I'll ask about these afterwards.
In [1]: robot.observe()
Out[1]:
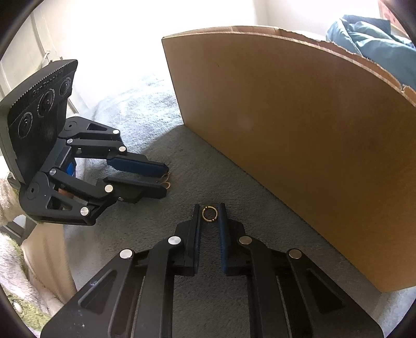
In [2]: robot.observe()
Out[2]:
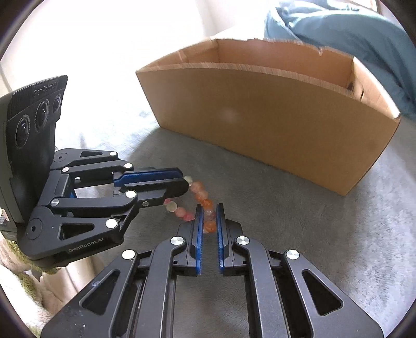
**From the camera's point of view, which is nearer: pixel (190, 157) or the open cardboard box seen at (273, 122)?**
The open cardboard box seen at (273, 122).

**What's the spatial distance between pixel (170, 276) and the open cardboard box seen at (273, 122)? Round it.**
Approximately 14 cm.

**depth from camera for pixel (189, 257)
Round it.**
Approximately 7 cm.

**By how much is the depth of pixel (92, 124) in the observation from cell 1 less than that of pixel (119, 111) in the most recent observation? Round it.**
23 cm.

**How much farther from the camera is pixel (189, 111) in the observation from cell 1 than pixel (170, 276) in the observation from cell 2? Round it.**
11 cm.

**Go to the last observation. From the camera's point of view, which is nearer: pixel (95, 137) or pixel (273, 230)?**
Pixel (273, 230).

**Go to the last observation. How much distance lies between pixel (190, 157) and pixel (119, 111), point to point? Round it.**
Approximately 32 cm.

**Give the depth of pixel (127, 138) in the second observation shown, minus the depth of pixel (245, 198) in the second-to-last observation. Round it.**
14 cm.

